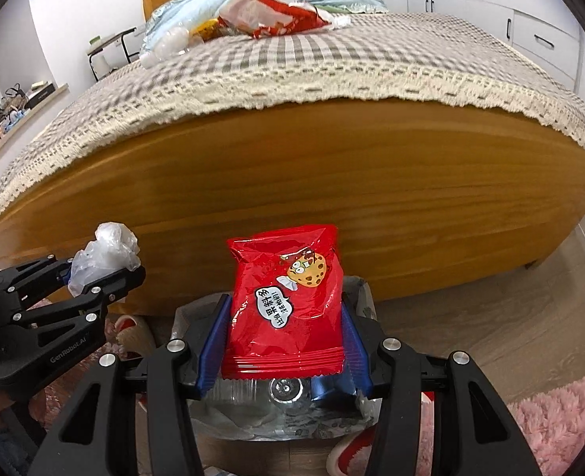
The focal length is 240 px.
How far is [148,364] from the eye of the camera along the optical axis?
62mm

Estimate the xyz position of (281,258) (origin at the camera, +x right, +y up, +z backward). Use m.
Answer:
(-0.006, -0.011, -0.124)

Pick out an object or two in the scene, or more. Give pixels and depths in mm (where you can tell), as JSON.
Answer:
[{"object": "red cookie packet", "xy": [286, 302], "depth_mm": 112}, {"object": "clear bottle", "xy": [167, 47]}, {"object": "pink rug", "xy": [554, 421]}, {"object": "checked bedspread", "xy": [286, 68]}]

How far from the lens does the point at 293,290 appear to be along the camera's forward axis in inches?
4.49

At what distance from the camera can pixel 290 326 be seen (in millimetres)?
107

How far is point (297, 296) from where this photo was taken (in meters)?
0.113

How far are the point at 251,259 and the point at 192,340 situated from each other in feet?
0.180

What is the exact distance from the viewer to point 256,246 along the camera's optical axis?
131 mm

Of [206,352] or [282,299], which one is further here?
[282,299]

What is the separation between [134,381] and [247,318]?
0.198 feet

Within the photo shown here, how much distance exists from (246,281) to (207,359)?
0.050m

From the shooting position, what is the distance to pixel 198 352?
0.248 feet

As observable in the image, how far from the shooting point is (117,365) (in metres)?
0.058

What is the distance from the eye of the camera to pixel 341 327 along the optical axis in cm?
10.5

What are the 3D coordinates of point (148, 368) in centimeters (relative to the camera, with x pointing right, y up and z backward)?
(-4.6, -4.3, -6.1)

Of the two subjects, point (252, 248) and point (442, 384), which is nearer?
point (442, 384)

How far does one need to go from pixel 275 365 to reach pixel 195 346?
0.039m
